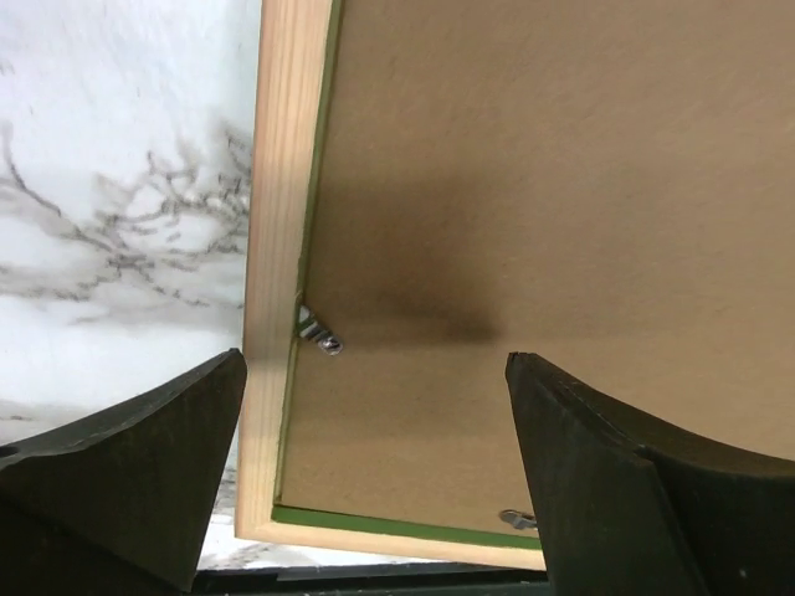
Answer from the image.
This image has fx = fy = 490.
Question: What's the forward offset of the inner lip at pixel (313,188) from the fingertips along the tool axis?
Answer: roughly 0.033 meters

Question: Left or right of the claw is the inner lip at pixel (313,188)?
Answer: left

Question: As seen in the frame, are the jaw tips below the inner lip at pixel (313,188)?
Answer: yes

